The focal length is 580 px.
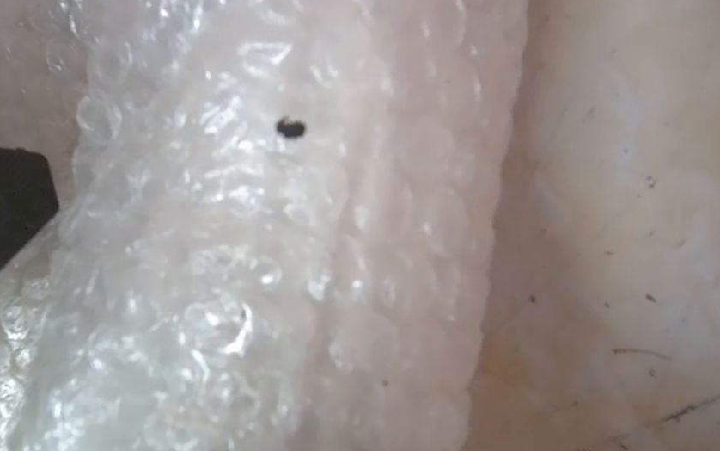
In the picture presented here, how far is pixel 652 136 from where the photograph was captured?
0.136m

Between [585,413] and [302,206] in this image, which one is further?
[585,413]

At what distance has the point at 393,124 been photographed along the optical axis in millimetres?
85

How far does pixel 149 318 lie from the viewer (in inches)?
3.26

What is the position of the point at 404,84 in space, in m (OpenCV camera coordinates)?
(0.005, -0.019, 0.086)

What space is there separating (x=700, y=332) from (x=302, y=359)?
9.0cm

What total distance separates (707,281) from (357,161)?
0.284 feet

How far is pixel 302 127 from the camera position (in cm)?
8.1

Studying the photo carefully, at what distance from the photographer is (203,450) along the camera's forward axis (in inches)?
3.01

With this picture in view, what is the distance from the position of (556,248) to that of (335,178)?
0.232 feet

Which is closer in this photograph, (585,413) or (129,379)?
(129,379)

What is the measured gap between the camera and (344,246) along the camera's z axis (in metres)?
0.082

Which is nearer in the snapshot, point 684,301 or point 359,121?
point 359,121

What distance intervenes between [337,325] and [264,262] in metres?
0.013

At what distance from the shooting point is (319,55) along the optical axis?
0.270 ft

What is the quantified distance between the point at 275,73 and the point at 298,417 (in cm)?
4.5

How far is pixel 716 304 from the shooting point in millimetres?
131

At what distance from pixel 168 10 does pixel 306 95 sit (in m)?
0.027

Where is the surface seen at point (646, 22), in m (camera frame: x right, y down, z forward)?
(0.059, -0.040, 0.138)

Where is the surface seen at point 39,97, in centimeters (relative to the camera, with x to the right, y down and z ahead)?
(-9.6, -3.6, 15.9)

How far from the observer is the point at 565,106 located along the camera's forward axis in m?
0.138
